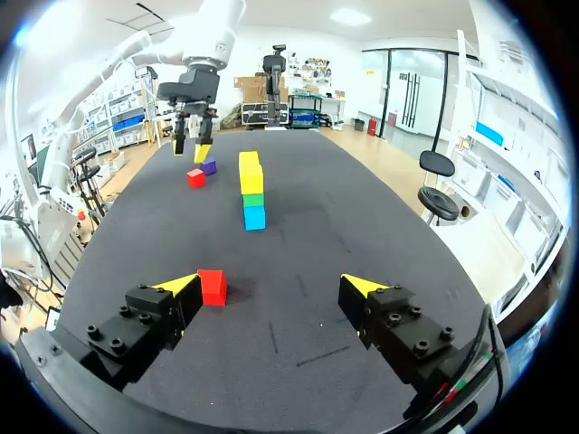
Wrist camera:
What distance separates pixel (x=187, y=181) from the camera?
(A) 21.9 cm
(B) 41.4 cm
B
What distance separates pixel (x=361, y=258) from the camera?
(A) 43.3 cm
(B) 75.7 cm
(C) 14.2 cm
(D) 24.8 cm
D
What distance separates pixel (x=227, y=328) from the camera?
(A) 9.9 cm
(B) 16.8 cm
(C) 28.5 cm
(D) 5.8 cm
B
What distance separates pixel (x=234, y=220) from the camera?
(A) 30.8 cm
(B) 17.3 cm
A
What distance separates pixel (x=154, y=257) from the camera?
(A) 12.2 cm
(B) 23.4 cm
B
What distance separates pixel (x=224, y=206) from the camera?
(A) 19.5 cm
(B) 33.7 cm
B
